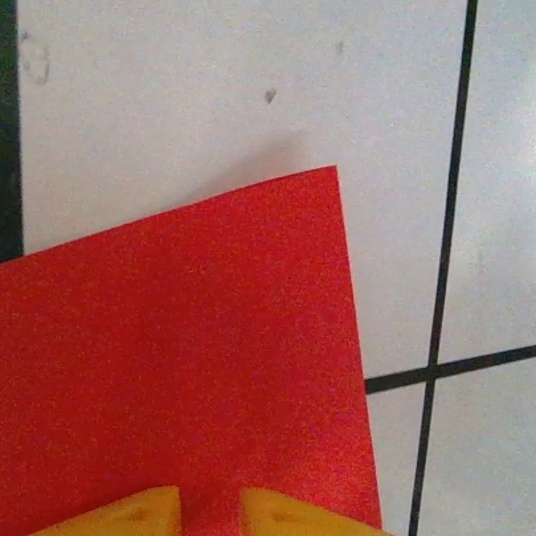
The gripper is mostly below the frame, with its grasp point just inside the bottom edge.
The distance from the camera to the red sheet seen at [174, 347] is 8.5 cm.
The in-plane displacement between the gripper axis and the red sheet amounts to 0.6 cm left and 3.1 cm up.
